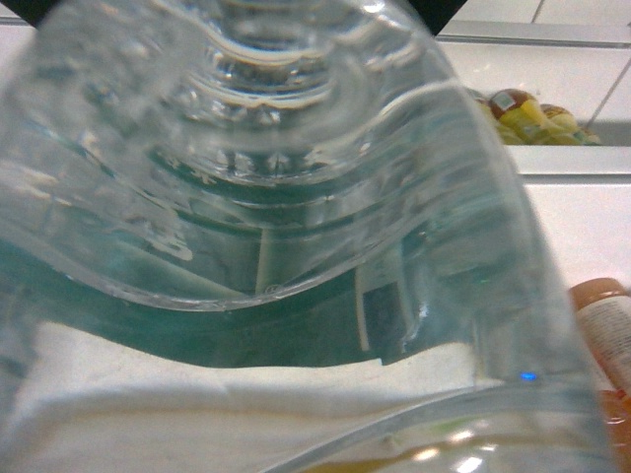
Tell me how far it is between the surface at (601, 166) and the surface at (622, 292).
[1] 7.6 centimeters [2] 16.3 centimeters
2
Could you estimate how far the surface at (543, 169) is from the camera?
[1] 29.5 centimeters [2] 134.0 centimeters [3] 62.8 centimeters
1
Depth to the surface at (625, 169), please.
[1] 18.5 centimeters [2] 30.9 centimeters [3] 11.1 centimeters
2
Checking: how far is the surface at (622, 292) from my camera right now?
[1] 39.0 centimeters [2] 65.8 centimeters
1
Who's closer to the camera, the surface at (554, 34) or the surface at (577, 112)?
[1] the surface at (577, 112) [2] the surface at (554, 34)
2
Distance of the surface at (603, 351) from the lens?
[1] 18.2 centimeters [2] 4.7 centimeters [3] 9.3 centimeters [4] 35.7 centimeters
4
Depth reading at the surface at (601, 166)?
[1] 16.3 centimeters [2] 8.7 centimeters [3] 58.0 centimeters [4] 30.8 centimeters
4
